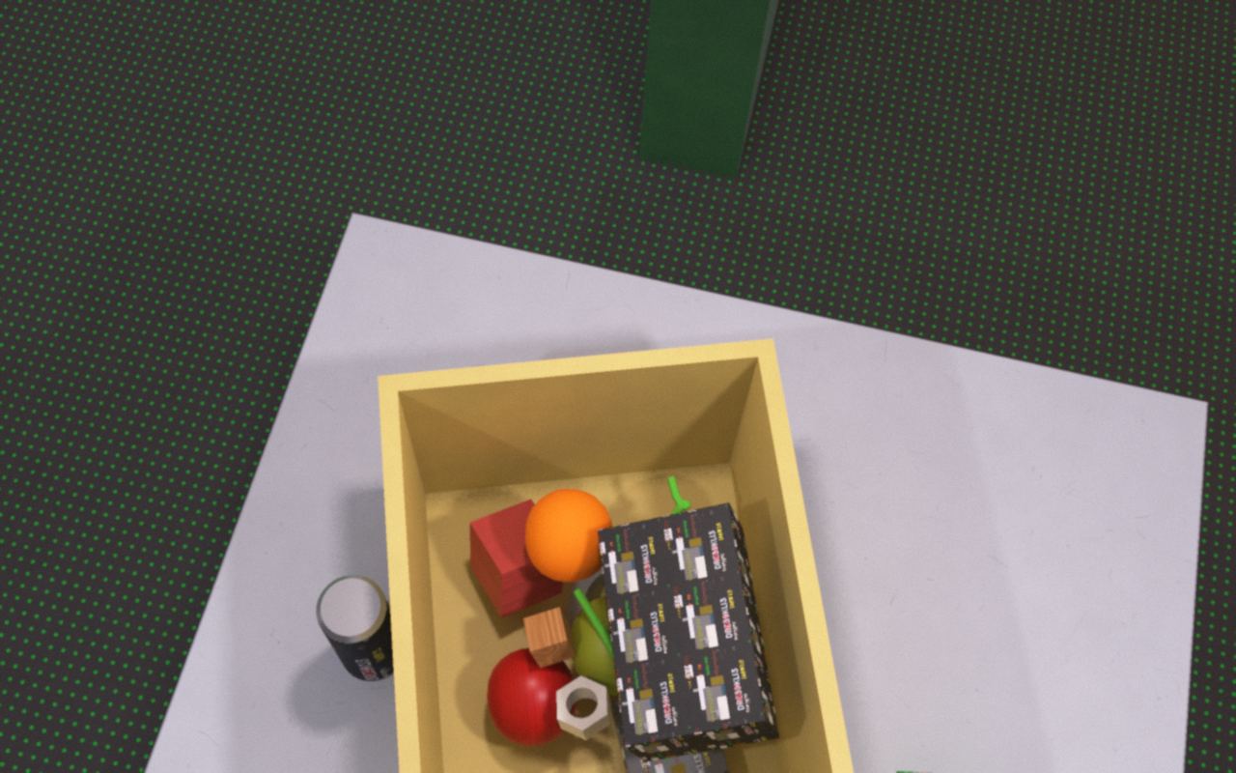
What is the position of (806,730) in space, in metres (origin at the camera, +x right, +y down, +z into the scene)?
(0.136, 0.248, 1.022)

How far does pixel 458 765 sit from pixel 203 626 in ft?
0.816

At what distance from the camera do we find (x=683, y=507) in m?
1.143

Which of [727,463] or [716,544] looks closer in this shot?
[716,544]

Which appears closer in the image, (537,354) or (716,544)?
(716,544)

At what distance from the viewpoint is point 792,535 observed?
101.4 cm

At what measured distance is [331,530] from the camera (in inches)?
48.63

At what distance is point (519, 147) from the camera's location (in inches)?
88.10

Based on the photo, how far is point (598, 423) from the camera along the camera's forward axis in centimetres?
115.3

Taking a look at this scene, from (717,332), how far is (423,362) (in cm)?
27.6

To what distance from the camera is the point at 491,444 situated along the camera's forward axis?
1.167m

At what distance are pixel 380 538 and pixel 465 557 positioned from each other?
0.077 metres

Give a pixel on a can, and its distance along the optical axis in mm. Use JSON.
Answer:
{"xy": [357, 626], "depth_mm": 1064}

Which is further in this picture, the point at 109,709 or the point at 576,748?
the point at 109,709

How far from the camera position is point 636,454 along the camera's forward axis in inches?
48.23

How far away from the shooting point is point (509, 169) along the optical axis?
2.220m

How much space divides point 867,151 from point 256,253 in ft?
3.174

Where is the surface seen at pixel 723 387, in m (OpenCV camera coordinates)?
(0.084, 0.001, 1.118)
